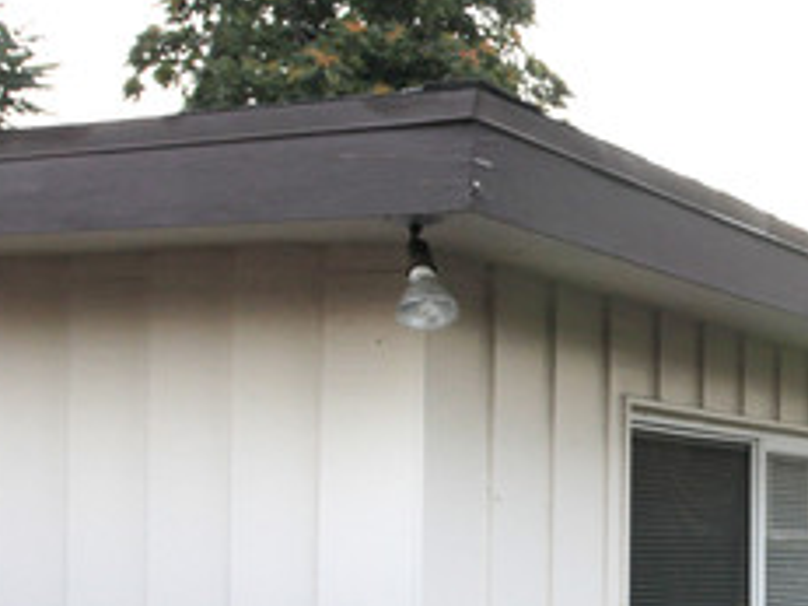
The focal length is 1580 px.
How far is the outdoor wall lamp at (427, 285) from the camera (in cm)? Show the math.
Edges: (408, 226), (451, 326)
True size: about 23.6 cm
Size in the image = sqrt((451 - 408)^2 + (326 - 226)^2) = 109 px
Distance from the camera = focal length * true size / size in the image = 1580 * 23.6 / 109 = 342.1 cm
